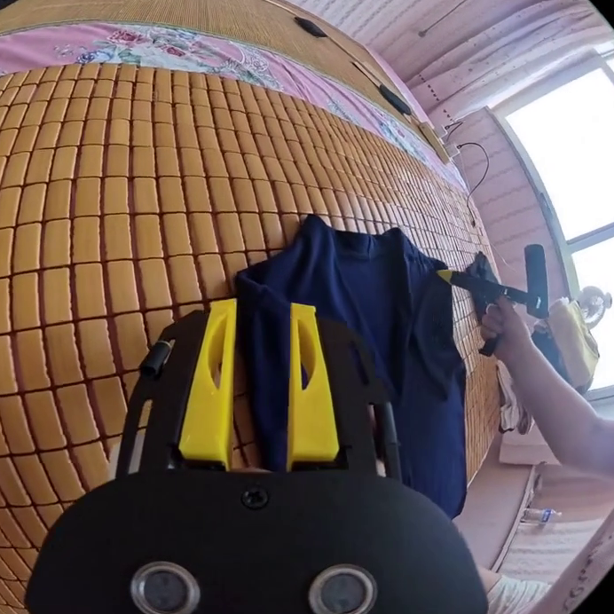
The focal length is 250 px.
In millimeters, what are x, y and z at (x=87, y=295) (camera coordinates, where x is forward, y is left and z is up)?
(122, 143, 7)

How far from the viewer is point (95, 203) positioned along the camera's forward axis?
0.131m

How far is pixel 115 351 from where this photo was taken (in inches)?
5.14

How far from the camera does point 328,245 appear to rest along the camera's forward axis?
0.862 ft

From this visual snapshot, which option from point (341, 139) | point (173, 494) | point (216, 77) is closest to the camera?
point (173, 494)

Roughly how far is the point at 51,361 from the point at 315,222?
0.865 feet

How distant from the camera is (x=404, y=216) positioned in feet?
1.437

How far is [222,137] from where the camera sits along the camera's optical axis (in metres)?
0.215

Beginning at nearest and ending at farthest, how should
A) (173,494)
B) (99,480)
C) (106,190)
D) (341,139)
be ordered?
(173,494)
(99,480)
(106,190)
(341,139)

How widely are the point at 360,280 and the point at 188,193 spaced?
0.209 meters

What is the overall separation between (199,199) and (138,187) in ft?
0.173

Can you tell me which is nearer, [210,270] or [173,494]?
[173,494]

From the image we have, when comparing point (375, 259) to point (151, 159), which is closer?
point (151, 159)

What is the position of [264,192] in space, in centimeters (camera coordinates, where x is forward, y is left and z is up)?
(23.4, 4.0, 11.7)

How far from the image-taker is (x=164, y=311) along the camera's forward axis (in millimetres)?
157

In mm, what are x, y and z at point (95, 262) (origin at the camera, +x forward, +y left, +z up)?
(128, 143, 30)

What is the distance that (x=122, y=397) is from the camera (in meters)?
0.129

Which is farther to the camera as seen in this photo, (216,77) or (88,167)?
(216,77)

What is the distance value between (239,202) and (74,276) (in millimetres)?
154

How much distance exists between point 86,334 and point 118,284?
0.134 ft

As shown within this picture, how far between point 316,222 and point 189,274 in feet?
0.481

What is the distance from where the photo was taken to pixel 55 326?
105 millimetres

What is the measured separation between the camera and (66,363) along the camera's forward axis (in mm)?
107
